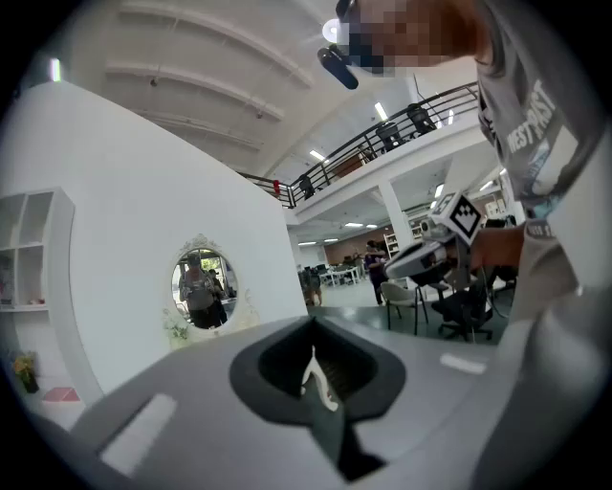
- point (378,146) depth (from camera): 2.992 m
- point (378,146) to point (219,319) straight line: 4.448 m
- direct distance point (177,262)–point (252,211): 0.841 m
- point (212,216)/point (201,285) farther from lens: point (212,216)
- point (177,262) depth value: 0.799 m
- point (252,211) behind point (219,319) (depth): 0.486 m
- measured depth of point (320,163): 3.744 m
